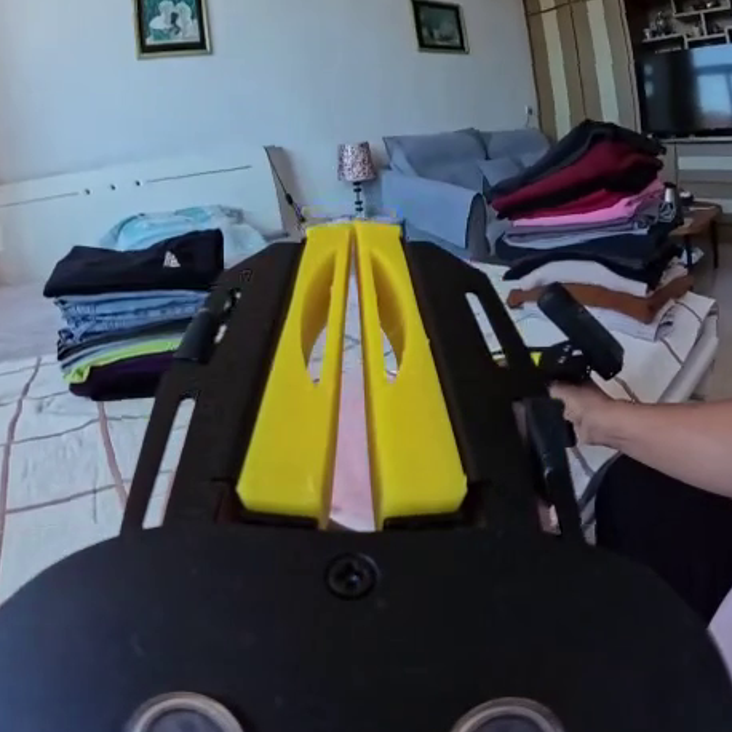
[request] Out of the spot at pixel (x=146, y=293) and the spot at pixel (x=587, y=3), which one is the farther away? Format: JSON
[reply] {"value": "spot at pixel (x=587, y=3)"}
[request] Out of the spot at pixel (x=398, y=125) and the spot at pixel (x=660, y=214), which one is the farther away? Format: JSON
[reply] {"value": "spot at pixel (x=398, y=125)"}
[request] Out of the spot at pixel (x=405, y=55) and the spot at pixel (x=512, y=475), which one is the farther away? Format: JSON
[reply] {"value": "spot at pixel (x=405, y=55)"}
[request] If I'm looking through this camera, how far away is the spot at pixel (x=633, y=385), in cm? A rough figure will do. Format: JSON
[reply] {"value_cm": 74}
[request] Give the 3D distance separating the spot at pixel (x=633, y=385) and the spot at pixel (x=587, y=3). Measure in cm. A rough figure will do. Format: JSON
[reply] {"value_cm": 401}
